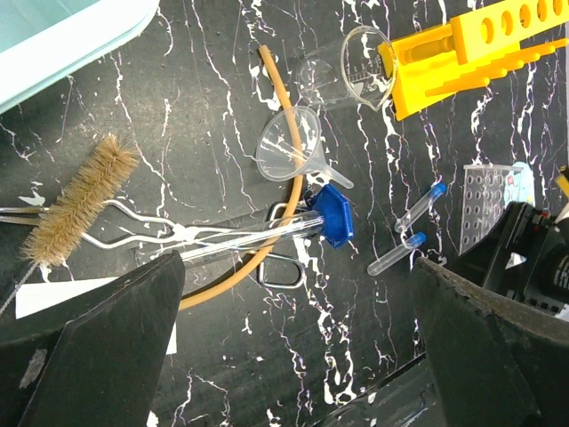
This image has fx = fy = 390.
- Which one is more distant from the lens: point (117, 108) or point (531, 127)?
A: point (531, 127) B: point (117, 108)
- A
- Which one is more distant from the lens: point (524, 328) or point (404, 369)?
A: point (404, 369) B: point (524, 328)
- A
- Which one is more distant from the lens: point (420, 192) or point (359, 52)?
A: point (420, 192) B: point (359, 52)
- A
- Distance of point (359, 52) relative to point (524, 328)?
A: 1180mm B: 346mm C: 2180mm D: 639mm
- B
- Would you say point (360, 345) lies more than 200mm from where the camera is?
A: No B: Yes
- B
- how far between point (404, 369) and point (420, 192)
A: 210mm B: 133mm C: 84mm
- A
